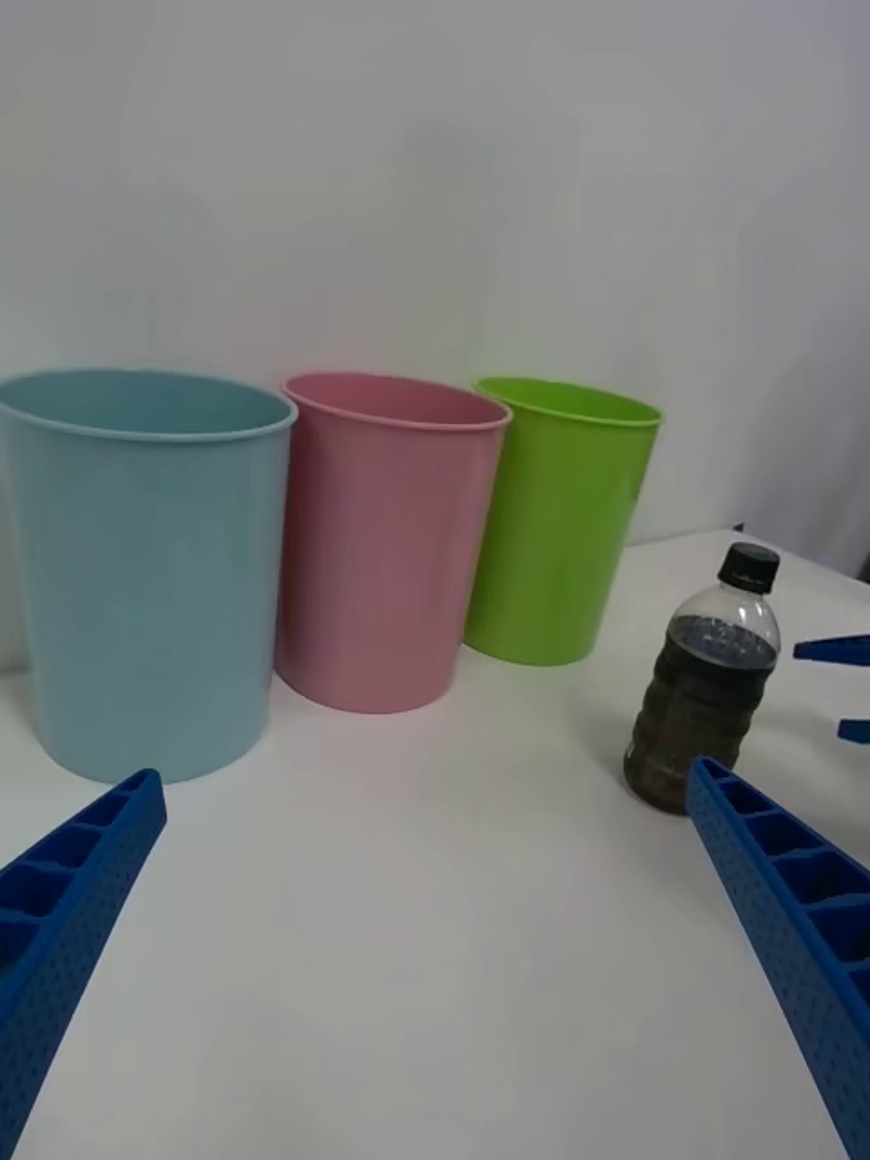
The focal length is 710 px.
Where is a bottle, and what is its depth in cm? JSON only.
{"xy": [715, 662], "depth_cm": 41.0}
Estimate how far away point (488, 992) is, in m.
0.325
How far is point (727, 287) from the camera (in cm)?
81.4
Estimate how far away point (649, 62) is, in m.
0.626
